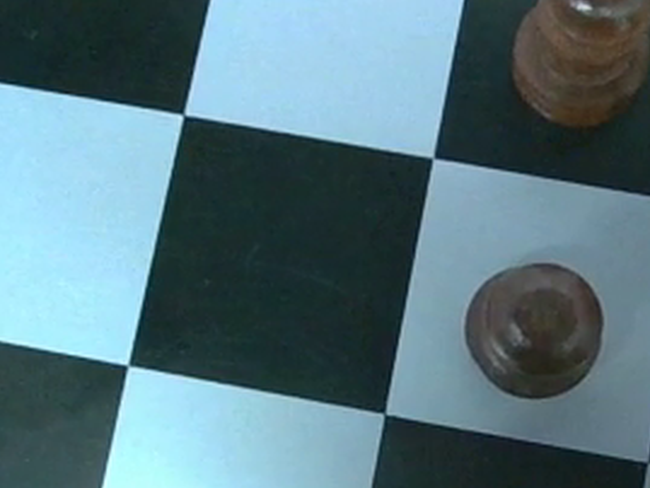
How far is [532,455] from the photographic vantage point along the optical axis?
109 millimetres

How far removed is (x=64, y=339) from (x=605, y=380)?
0.065m

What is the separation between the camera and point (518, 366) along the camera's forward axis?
87mm

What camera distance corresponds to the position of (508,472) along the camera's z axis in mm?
109

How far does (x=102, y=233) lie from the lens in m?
0.121

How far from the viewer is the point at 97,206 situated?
122 mm

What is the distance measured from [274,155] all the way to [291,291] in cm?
1.7

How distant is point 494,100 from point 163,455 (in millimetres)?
59

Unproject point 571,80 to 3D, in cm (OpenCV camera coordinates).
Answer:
(2.8, -1.8, 10.4)

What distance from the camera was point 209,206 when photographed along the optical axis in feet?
0.392

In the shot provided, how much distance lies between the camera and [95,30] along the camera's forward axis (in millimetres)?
125

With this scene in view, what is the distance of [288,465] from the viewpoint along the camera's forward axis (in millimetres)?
113

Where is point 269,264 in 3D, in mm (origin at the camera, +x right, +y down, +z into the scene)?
(-6, 3, 117)

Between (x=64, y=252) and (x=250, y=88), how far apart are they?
0.030 m

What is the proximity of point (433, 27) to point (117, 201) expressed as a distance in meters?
0.045

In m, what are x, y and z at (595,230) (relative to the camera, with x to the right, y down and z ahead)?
(0.033, -0.002, 0.112)

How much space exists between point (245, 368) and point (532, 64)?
0.049m

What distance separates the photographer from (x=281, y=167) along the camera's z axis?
11.9 cm
